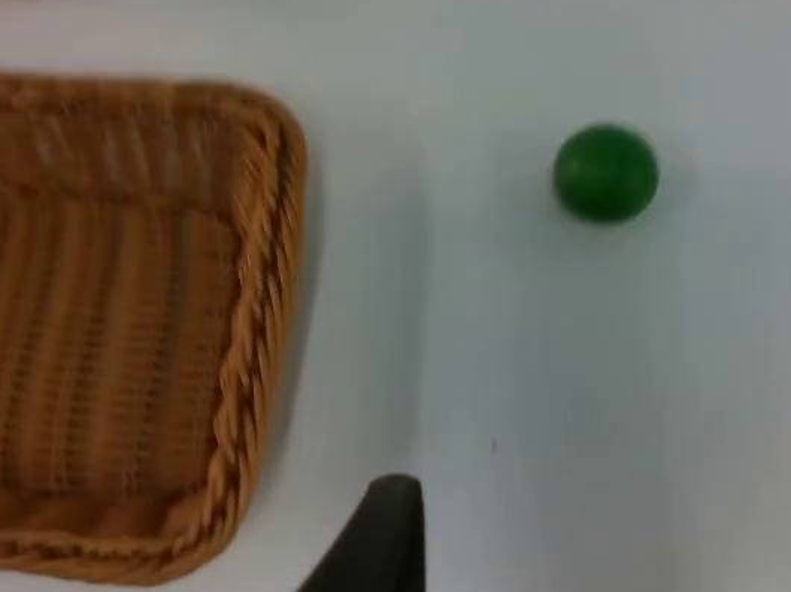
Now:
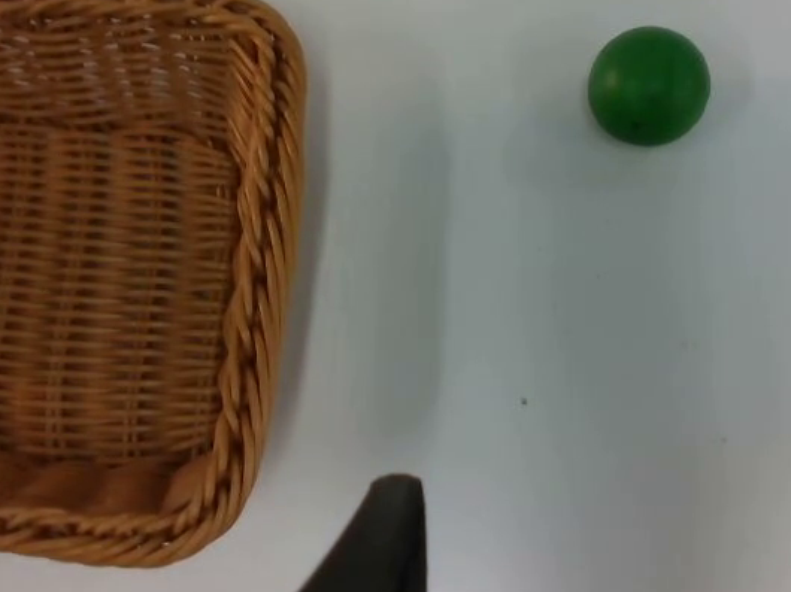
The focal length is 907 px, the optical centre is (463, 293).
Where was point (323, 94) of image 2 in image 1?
[317, 175]
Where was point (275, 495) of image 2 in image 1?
[260, 536]
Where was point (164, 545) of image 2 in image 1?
[163, 566]
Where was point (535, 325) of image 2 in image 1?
[503, 383]
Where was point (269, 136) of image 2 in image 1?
[272, 208]
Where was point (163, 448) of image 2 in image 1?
[159, 485]
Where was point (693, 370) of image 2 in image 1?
[645, 425]
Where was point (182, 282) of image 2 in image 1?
[184, 336]
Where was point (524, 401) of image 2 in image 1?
[494, 447]
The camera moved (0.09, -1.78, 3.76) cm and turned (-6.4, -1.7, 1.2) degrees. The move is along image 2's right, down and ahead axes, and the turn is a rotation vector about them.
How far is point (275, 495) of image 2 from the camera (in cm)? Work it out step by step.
Same point in image 1: (260, 536)
Lens distortion: small
With the camera's turn undone = (260, 536) rotated by (6.4, 1.7, -1.2) degrees = (296, 433)
Disparity in y = 433 − 495 = -62 px
Pixels from centre = 433 − 293 = 140 px
Depth = (focal length × move down − pixels from centre × move ahead) / disparity = (907 × (-1.78) − 140 × 3.76) / (-62) = (-1614.46 − 526.4) / (-62) = -2140.86 / (-62) = 34.5 cm
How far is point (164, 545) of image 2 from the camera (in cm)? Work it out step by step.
Same point in image 1: (163, 566)
Lens distortion: small
With the camera's turn undone = (163, 566) rotated by (6.4, 1.7, -1.2) degrees = (205, 462)
Disparity in y = 462 − 545 = -83 px
Pixels from centre = 462 − 293 = 169 px
Depth = (focal length × move down − pixels from centre × move ahead) / disparity = (907 × (-1.78) − 169 × 3.76) / (-83) = (-1614.46 − 635.44) / (-83) = -2249.9 / (-83) = 27.1 cm
